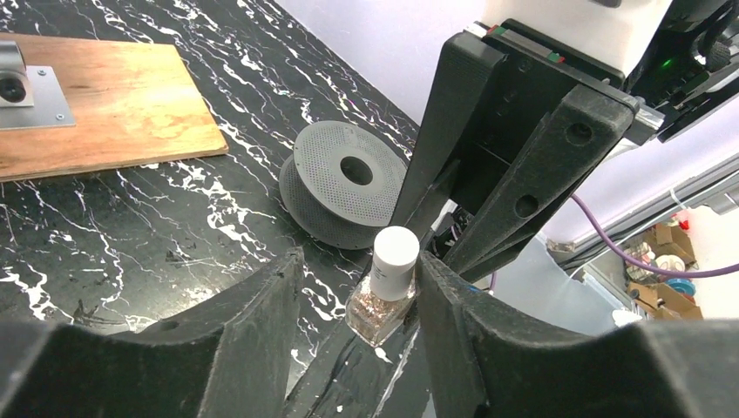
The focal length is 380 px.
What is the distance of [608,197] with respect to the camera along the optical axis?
0.749m

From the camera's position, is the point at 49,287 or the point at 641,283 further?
the point at 641,283

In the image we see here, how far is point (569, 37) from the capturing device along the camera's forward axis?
5.35 inches

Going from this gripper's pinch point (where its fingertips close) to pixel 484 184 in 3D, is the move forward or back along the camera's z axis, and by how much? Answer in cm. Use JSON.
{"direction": "forward", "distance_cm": 2.2}

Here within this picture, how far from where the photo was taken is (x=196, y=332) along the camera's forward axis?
69 mm

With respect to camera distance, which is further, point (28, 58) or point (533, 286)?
point (533, 286)

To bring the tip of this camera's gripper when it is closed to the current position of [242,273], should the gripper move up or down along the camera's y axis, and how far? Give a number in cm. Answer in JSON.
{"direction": "down", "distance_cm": 5.6}

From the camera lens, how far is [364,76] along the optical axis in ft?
2.831

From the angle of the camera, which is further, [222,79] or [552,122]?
[222,79]

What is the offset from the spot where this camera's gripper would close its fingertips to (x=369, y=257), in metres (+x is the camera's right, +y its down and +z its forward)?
(0.012, 0.050, 0.422)

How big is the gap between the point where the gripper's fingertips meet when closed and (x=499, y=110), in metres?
0.083

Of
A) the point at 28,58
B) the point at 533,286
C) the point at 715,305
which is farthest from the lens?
the point at 715,305

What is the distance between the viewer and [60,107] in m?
0.446

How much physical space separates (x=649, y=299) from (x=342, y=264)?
2.671 m

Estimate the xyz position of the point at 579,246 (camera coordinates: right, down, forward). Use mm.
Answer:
(467, 74, 804)

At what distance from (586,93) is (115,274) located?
0.436 meters

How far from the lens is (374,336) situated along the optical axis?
16.5cm

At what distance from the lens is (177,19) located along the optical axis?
0.663 m

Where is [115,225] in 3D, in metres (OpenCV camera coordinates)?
(-0.275, 0.014, 0.415)

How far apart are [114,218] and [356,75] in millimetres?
602

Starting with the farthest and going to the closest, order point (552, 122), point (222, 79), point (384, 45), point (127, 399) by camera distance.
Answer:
point (384, 45)
point (222, 79)
point (552, 122)
point (127, 399)

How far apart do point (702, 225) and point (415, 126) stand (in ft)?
11.597

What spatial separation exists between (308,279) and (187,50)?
1.462 ft

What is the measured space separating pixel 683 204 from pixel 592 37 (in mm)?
714

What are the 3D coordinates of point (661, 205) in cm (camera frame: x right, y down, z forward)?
(54.6, -1.2, 67.9)

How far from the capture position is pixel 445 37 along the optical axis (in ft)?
2.421

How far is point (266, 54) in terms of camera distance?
0.731 m
